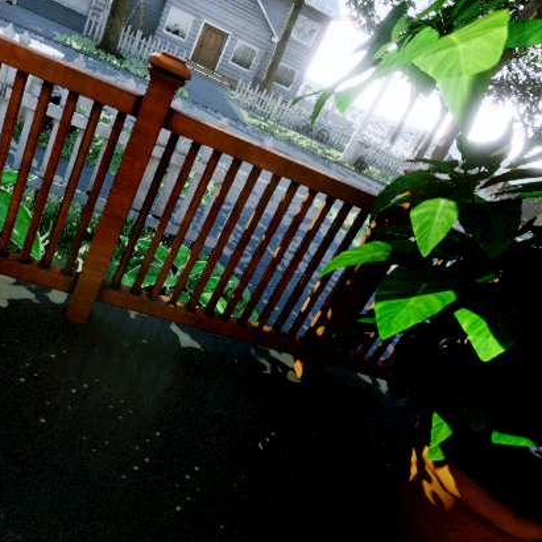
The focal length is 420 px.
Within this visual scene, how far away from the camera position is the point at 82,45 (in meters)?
12.4

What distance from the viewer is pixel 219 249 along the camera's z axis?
168 centimetres

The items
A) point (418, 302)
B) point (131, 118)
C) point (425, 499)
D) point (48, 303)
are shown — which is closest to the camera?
point (418, 302)

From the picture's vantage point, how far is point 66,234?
3025mm

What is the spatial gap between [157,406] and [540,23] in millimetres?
1695

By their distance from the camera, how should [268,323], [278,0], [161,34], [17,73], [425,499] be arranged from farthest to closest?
[278,0]
[161,34]
[268,323]
[425,499]
[17,73]

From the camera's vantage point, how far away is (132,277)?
221 centimetres

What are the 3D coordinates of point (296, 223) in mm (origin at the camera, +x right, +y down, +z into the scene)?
(94, -196, 1698)

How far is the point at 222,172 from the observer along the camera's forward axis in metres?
3.31

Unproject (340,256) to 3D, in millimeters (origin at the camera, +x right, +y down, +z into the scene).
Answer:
(221, -54, 1415)

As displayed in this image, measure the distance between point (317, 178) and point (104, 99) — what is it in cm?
81

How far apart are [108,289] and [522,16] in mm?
19382

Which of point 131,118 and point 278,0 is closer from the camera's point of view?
point 131,118

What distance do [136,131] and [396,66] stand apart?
850 millimetres

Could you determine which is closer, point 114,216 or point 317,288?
point 114,216

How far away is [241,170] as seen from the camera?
805cm

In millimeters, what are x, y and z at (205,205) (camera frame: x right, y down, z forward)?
(-816, -814, 5027)

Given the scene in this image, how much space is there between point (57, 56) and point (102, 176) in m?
3.60

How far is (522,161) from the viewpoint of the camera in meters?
1.22

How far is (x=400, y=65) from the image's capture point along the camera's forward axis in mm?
887

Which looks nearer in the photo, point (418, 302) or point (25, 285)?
point (418, 302)

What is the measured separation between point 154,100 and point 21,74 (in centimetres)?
42

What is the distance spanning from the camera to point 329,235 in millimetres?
1764
